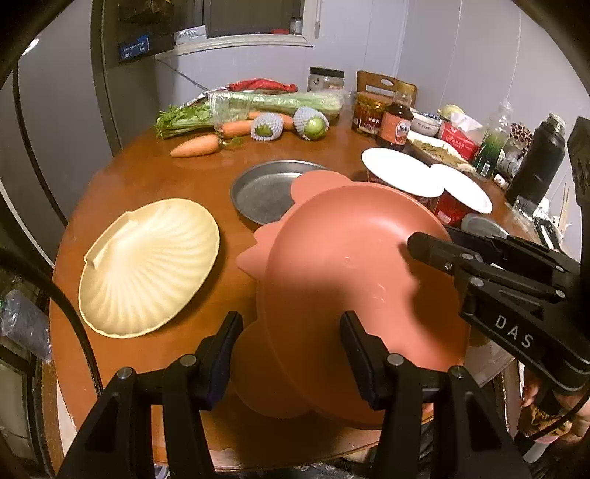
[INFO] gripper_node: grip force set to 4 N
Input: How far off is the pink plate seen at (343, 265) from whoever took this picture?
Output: 5.8 in.
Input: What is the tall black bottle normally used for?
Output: Holding drinks
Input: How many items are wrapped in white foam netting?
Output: Two
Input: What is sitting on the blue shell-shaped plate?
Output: The shell-shaped plate is cream, not blue, and it is empty.
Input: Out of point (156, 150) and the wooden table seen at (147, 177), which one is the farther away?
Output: Point (156, 150).
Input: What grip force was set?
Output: 4 N
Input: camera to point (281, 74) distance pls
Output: 40.8 in.
